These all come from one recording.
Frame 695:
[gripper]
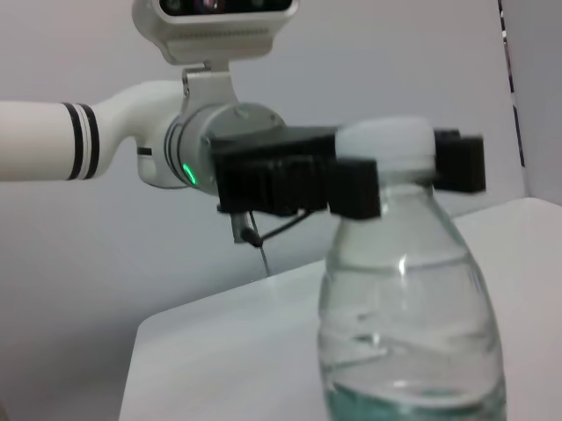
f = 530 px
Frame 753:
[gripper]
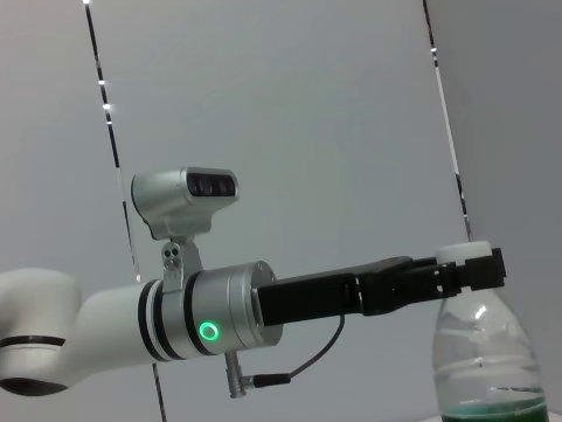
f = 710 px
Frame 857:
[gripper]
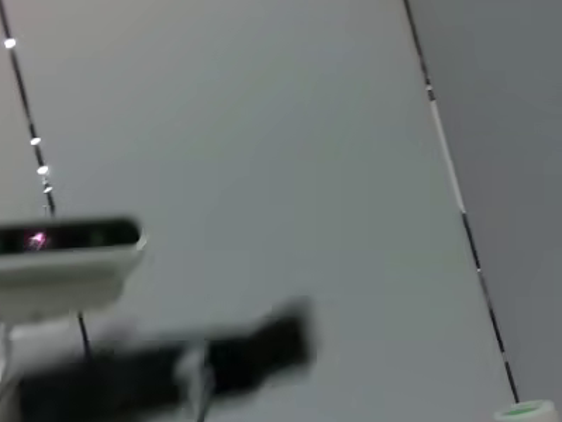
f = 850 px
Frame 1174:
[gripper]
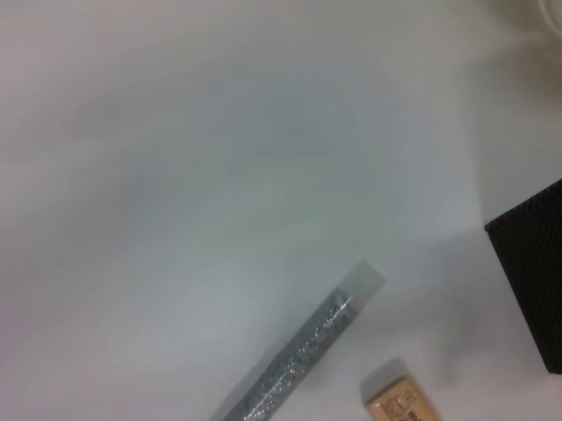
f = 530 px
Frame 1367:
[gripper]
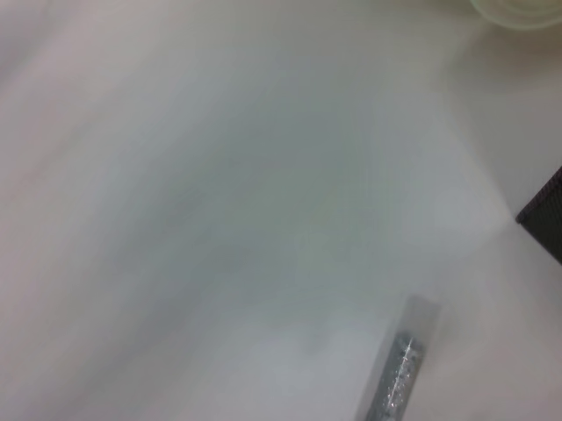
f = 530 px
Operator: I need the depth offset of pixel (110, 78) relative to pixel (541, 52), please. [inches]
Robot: 2.3
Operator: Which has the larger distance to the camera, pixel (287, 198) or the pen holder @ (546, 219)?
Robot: pixel (287, 198)
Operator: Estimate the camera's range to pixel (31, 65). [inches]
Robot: 13.1
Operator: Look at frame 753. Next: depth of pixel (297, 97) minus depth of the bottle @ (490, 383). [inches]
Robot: 17.0
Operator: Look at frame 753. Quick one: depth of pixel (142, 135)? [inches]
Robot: 31.4
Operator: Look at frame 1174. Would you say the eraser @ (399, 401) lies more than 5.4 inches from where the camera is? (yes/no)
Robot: yes
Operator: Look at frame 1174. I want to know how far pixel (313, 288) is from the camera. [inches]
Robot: 9.4
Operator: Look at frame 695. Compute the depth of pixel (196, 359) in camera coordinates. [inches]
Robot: 23.3
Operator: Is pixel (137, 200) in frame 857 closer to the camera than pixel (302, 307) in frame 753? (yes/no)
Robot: no
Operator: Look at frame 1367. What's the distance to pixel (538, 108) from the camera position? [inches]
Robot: 9.9
